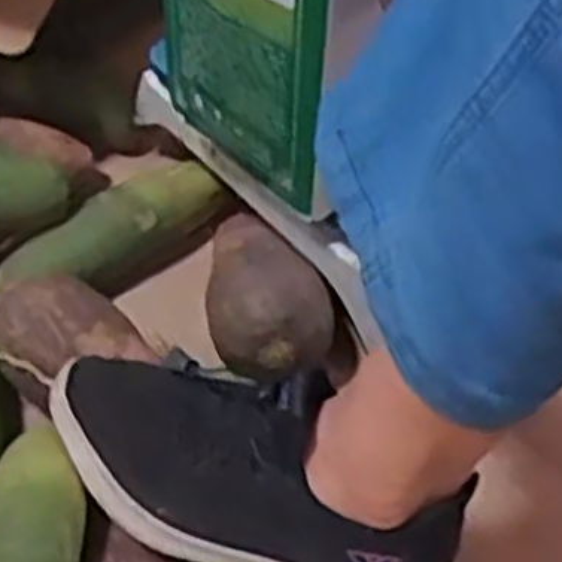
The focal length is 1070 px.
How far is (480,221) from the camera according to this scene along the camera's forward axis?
0.404 metres

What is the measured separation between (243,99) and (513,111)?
29.2 centimetres

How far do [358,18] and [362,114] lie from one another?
4.47 inches

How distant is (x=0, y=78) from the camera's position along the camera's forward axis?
2.798 feet

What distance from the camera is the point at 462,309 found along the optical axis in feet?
1.401

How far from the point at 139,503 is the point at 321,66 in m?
0.252

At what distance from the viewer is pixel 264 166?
0.669 metres

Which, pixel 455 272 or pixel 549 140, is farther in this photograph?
pixel 455 272

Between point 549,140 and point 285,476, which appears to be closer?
point 549,140

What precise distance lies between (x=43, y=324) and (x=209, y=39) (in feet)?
0.648

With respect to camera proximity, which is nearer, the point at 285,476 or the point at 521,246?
the point at 521,246

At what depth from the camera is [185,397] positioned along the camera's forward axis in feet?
1.978

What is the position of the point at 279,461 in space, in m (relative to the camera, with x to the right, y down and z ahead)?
(-0.001, 0.093, 0.546)

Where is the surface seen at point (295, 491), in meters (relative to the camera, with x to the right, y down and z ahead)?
(0.008, 0.107, 0.543)

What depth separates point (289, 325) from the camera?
66.6 cm

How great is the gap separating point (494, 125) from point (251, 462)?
25.3 cm

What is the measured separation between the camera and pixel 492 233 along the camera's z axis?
404 millimetres

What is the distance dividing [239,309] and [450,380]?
246 mm

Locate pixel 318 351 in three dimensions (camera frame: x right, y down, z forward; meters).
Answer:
(0.023, 0.045, 0.682)

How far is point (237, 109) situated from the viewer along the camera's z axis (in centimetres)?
65.1

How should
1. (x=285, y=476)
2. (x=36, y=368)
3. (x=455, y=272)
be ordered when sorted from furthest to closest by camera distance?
(x=36, y=368) → (x=285, y=476) → (x=455, y=272)

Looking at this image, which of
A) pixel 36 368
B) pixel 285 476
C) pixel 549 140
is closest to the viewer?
pixel 549 140

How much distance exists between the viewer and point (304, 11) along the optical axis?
559 millimetres
